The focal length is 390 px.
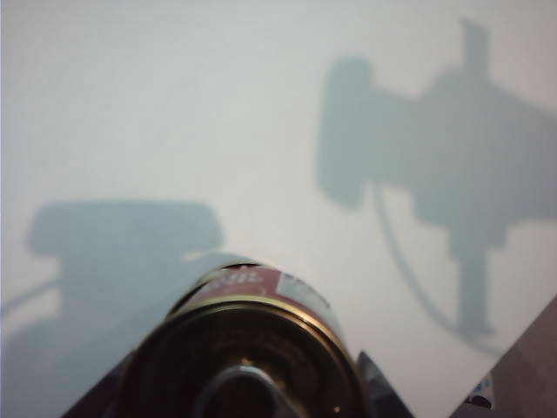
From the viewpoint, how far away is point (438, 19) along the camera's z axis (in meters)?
0.250

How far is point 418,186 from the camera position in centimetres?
22.5

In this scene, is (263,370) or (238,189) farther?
(238,189)

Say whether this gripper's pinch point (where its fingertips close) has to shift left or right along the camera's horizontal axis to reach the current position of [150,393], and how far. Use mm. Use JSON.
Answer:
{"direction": "left", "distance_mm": 18}

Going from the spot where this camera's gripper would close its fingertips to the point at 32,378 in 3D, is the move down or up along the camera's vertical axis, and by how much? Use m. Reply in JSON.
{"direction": "down", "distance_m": 0.033}

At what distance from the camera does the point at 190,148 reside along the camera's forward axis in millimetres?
199

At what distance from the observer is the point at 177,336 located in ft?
0.268

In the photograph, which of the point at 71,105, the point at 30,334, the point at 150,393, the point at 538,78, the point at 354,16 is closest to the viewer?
the point at 150,393

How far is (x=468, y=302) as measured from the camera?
0.219 m

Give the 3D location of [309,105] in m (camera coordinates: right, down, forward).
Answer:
(0.013, -0.058, 0.219)

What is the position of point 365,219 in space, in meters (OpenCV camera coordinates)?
(0.043, 0.005, 0.214)

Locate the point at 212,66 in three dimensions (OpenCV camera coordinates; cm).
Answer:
(-3.9, -7.6, 21.0)

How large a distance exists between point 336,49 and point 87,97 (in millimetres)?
136

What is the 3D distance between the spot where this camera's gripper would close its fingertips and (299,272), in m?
0.108

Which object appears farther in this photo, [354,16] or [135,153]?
[354,16]

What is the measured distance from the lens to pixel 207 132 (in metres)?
0.203

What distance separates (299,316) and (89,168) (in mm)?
147

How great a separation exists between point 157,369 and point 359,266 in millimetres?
144

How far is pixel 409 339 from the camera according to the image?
208 millimetres

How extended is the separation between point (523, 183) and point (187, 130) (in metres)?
0.201

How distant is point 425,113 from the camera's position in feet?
0.771

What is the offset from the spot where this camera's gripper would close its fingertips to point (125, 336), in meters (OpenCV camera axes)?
(-0.063, 0.019, 0.083)

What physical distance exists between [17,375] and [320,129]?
0.182 meters

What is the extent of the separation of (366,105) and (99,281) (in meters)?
0.167

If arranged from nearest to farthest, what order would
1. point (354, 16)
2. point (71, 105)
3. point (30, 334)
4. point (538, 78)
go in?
point (30, 334) < point (71, 105) < point (354, 16) < point (538, 78)

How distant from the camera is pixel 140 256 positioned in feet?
0.608

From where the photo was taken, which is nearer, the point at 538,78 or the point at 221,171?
the point at 221,171
